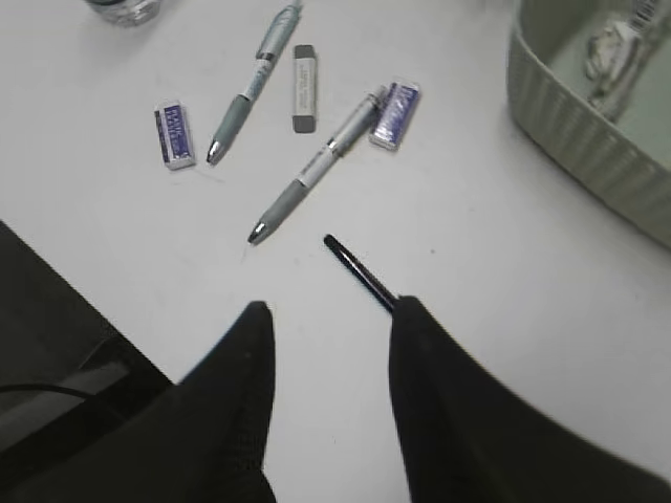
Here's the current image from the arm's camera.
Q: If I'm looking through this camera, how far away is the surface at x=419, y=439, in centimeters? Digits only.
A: 9
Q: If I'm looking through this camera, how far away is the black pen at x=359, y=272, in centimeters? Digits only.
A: 33
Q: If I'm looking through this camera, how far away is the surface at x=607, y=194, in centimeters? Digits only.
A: 31
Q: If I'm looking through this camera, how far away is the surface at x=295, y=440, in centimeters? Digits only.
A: 32
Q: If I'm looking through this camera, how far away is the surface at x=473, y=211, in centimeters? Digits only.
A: 34
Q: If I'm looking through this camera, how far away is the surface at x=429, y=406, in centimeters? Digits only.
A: 9
